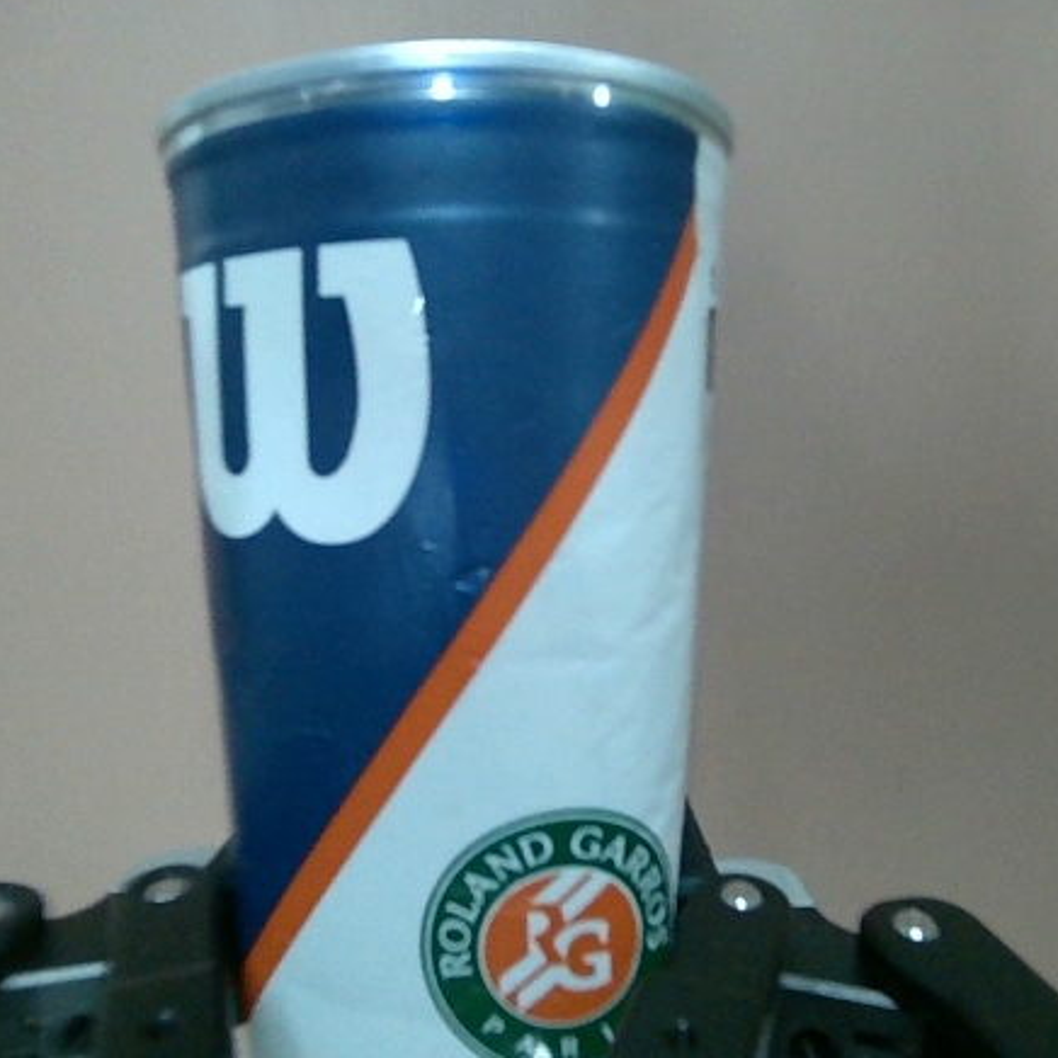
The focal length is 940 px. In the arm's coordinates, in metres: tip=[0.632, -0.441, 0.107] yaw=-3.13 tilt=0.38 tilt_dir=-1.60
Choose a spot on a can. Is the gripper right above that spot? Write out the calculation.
Can: pixel (450, 239)
Where the gripper would land: (482, 841)
Gap right in the picture ≈ 0.003 m
Gap up in the picture ≈ 0.061 m
Picture right, in the arm's axes = (cos(yaw), sin(yaw)) = (cos(-3.13), sin(-3.13)) = (-1.000, -0.012)
Picture up, in the arm's axes = (-sin(yaw), cos(yaw)) = (0.012, -1.000)
Move = gap right × picture right + gap up × picture up = 0.003 × (-1.000, -0.012) + 0.061 × (0.012, -1.000) = (-0.002, -0.061) m
Target = tip + move = (0.632, -0.441) + (-0.002, -0.061) = (0.630, -0.502) m
Length of the move = √((-0.002)² + (-0.061)²) = 0.061 m
Lined up (within 0.02 m)? 0.061 ≥ 0.02, so no
